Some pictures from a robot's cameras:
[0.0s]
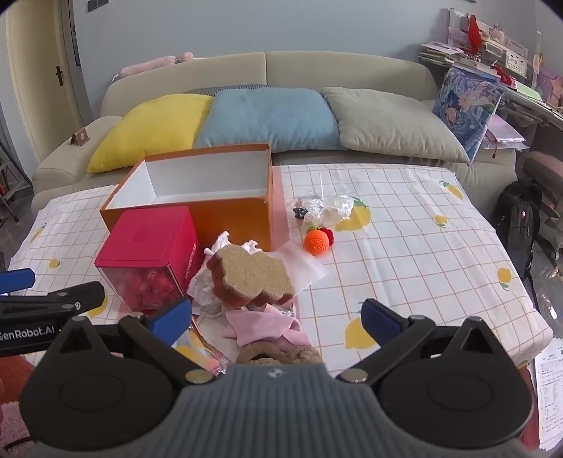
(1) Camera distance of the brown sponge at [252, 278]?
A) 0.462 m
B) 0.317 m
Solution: B
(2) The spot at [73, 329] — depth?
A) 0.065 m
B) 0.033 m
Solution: A
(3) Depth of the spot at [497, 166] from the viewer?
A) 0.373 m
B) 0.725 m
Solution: B
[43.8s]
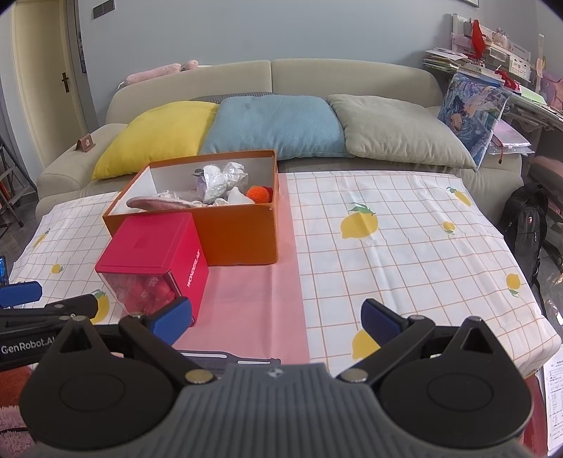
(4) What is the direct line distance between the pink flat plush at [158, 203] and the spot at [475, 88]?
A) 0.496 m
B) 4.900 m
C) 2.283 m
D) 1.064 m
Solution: D
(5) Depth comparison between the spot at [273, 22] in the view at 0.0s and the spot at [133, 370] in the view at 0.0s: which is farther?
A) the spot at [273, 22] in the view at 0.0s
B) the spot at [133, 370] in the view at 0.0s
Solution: A
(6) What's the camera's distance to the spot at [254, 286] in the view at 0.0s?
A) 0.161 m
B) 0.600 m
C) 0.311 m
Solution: C
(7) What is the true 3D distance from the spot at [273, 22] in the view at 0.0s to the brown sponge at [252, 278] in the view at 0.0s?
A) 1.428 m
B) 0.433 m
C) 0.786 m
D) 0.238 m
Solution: A
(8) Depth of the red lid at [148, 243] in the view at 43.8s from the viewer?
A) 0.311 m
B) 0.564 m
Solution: A
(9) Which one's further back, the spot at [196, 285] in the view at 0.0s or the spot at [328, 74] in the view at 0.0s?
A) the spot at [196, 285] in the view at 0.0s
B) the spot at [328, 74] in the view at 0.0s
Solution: B
